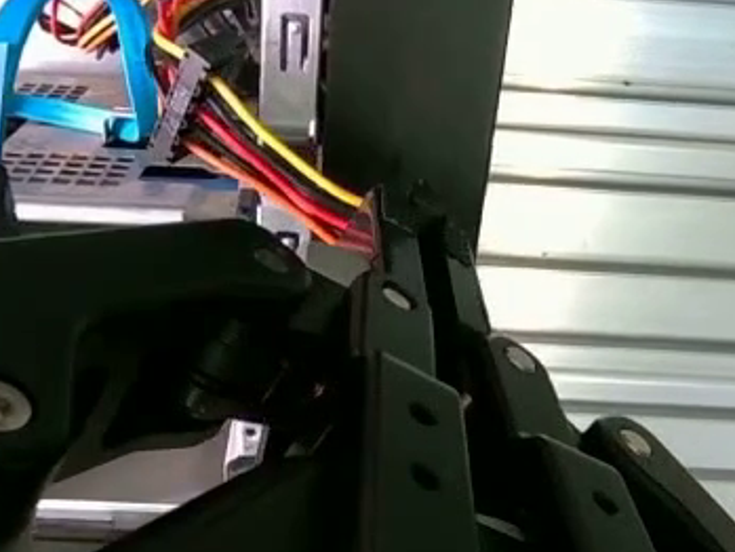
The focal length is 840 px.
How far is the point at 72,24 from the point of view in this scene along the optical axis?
282 millimetres

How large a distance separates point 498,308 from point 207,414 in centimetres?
30.1

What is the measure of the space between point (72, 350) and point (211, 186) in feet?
0.506

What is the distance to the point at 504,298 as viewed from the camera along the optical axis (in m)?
0.395

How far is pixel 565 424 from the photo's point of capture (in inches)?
4.70

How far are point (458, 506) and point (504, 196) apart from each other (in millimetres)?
299

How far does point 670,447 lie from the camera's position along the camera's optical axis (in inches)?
17.24

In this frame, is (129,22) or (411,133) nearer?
(411,133)

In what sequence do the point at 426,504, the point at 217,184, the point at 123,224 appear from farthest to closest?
the point at 217,184 > the point at 123,224 > the point at 426,504

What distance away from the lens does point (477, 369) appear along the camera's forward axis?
0.126 meters

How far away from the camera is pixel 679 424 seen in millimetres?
433

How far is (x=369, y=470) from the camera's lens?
8.2 cm

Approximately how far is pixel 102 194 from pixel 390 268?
11.2 cm

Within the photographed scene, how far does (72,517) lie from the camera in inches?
8.76

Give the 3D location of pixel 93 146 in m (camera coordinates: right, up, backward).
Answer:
(-0.083, 0.039, -0.252)

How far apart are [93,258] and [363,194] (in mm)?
92

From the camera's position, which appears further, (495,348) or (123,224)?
(123,224)

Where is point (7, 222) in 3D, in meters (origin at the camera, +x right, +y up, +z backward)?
(-0.062, 0.009, -0.142)

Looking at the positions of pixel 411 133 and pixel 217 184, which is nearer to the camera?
pixel 411 133

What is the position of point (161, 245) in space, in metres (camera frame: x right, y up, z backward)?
(-0.026, 0.004, -0.104)

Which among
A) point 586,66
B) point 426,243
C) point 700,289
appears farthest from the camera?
point 700,289

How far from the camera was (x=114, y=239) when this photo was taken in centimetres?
10.0
